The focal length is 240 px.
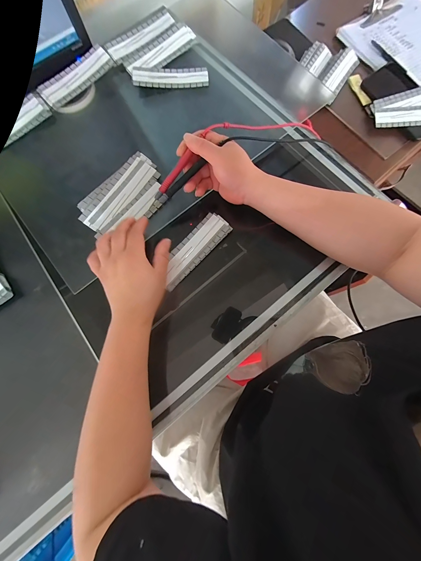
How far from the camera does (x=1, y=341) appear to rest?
0.353 m

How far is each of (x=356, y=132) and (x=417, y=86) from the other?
142mm

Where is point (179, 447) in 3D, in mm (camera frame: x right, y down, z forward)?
(-58, 307, 439)

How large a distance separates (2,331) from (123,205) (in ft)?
0.849

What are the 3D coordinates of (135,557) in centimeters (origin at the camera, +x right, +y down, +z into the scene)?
(-5.2, 19.1, 16.4)

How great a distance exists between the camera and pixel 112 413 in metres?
0.249

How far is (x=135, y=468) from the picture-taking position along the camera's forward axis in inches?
9.31

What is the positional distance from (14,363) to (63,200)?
256 millimetres

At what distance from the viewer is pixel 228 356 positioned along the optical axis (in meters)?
0.317

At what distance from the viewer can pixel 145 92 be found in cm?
40.8

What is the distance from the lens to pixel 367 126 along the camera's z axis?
481mm

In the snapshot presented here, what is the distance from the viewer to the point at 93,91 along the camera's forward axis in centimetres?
42.0

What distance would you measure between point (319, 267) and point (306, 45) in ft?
1.943

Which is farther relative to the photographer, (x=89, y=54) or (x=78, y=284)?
(x=89, y=54)

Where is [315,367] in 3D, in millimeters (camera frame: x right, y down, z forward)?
(121, 101, 276)

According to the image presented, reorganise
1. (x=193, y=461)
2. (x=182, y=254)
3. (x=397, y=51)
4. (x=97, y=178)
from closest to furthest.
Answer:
1. (x=182, y=254)
2. (x=97, y=178)
3. (x=193, y=461)
4. (x=397, y=51)

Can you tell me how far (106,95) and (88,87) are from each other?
33 mm

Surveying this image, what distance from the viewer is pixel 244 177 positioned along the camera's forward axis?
11.77 inches

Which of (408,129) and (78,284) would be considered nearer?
(78,284)

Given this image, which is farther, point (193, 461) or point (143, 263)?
point (193, 461)

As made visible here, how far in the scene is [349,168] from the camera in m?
0.369

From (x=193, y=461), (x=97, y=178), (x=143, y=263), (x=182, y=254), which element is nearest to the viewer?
(x=143, y=263)
